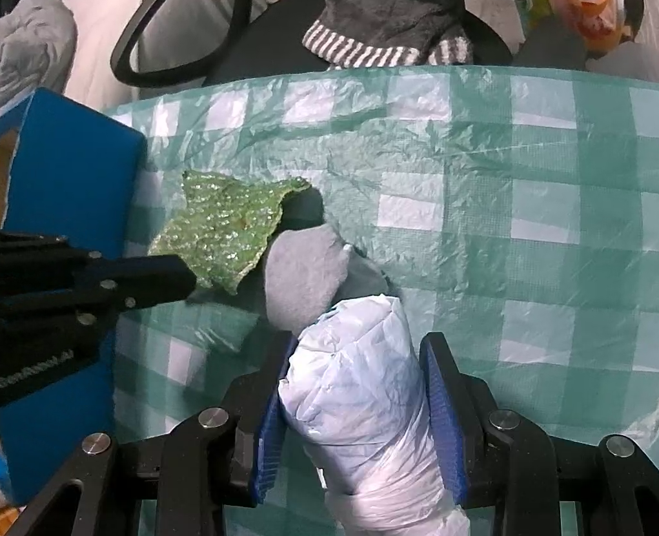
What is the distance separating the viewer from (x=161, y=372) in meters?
0.267

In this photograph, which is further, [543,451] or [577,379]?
[577,379]

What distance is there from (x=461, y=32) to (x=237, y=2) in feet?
1.321

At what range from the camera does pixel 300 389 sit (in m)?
0.092

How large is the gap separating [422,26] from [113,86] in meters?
0.794

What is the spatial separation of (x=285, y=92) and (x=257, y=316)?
0.474 ft

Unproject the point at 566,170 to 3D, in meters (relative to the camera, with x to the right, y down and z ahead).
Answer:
(0.118, -0.048, 0.170)

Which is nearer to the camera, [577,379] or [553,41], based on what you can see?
[577,379]

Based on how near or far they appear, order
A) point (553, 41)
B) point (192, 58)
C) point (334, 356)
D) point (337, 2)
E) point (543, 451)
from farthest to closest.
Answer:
point (192, 58) > point (337, 2) > point (553, 41) > point (334, 356) > point (543, 451)

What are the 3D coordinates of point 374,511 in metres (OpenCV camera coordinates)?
(0.011, 0.064, 0.091)

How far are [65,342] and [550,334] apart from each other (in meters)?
0.205

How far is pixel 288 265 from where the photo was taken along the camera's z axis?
187mm

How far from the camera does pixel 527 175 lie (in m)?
0.179

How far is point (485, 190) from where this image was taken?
0.617 feet

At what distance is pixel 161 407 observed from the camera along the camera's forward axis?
0.265 meters

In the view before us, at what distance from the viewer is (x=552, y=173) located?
173 millimetres

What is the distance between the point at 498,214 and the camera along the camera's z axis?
7.25 inches

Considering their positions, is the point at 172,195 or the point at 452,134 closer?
the point at 452,134

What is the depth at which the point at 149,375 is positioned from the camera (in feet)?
0.895

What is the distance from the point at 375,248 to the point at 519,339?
0.288 ft

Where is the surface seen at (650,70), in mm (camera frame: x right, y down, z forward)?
(460, -281, 381)

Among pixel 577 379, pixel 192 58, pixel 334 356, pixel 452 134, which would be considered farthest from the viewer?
pixel 192 58

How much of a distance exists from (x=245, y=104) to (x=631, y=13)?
91.9cm
